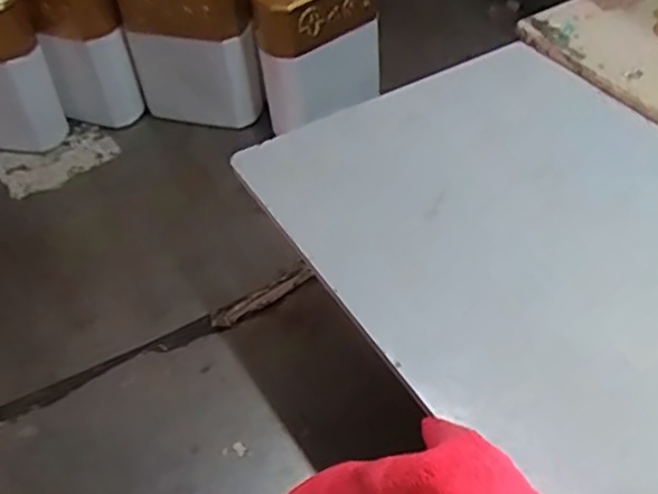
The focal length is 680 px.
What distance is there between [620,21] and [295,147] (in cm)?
24.4

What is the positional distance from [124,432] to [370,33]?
0.380 m

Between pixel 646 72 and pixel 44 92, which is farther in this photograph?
pixel 44 92

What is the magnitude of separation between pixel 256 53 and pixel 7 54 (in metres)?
0.266

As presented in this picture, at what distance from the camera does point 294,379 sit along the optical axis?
49.8cm

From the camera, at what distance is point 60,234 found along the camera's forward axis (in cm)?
62.2

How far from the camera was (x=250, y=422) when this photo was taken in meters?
0.441

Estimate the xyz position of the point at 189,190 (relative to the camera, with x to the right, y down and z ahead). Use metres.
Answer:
(-0.125, -0.049, 0.633)

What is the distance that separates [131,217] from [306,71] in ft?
0.654

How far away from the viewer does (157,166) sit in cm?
67.0

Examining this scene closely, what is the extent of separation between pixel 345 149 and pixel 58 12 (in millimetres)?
359

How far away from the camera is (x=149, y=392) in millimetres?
473

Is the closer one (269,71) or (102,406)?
(102,406)

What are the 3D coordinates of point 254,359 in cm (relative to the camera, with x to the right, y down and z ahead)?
(-5.4, 8.3, 50.1)

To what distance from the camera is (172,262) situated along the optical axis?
558 mm

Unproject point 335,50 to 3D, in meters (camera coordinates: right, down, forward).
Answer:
(0.006, -0.165, 0.603)

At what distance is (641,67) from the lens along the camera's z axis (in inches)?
17.65

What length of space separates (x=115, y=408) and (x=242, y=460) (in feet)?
0.340

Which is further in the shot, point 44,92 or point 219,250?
point 44,92

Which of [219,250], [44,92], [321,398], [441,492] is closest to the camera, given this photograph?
[441,492]

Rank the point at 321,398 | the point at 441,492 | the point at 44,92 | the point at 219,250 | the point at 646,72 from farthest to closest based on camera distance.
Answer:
the point at 44,92 > the point at 219,250 > the point at 321,398 > the point at 646,72 > the point at 441,492

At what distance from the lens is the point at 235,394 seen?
1.523 ft

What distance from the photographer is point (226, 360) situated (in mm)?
492
